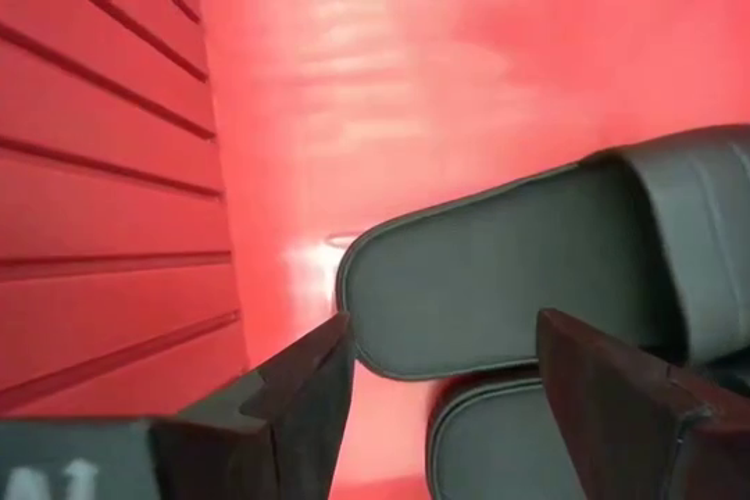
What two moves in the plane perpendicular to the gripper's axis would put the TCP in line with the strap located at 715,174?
right: 0.111 m, up: 0.025 m

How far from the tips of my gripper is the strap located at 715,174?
0.139 m

